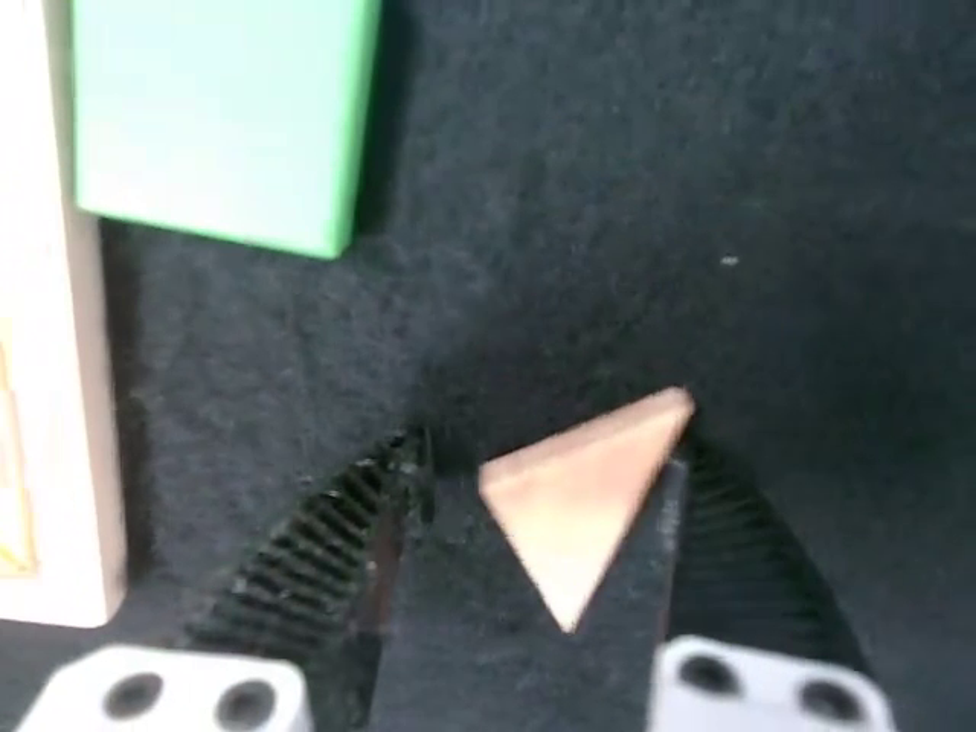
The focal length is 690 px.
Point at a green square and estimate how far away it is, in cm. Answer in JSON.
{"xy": [221, 115], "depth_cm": 8.9}
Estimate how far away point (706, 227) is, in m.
0.10
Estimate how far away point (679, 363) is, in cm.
10.8
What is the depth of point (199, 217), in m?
0.09
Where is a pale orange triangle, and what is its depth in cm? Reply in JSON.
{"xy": [587, 496], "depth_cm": 11.2}
